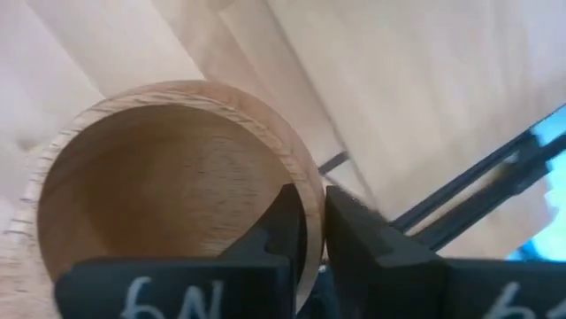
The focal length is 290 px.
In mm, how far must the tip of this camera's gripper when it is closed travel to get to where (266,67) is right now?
242

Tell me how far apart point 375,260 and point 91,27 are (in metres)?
0.334

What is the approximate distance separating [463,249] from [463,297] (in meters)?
0.426

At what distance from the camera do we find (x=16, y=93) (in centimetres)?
27.2

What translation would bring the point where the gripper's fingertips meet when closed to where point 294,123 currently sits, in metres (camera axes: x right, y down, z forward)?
(0.003, -0.061, 0.223)

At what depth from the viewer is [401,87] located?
34.3 cm

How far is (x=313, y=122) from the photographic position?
33.7cm

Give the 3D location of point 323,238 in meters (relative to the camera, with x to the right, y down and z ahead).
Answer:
(0.013, 0.025, 0.094)

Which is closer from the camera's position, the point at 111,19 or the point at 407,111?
the point at 111,19

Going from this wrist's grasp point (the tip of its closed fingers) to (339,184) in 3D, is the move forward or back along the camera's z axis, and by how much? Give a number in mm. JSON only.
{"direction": "forward", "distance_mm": 248}

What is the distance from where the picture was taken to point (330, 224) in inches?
3.42

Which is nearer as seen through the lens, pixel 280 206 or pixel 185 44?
pixel 280 206

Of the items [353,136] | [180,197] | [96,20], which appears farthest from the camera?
[353,136]

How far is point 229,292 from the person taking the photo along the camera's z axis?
0.117 ft

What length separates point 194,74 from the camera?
30.2 centimetres

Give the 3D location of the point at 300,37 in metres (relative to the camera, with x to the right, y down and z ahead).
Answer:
(0.019, -0.136, 0.319)

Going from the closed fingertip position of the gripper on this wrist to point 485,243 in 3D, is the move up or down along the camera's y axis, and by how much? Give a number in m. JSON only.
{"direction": "down", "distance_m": 0.094}

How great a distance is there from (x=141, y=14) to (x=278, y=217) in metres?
0.294

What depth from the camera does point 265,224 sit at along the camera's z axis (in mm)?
75

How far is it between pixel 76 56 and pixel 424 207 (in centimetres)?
43.4

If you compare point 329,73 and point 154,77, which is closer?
point 154,77

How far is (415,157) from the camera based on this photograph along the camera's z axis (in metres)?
0.371

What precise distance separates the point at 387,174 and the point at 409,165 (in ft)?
0.106

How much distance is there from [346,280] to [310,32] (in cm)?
30.1

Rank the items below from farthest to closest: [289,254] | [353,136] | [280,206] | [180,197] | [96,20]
[353,136] > [96,20] > [180,197] > [280,206] > [289,254]

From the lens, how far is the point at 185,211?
142mm

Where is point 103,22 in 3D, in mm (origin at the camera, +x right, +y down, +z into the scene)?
(-174, -134, 277)
